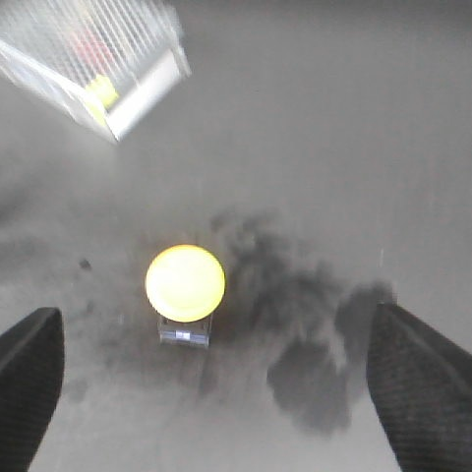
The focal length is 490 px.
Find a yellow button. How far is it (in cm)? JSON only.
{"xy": [185, 280], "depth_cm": 24.2}
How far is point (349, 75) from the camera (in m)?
0.393
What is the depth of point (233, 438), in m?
0.282
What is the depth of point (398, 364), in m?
0.105
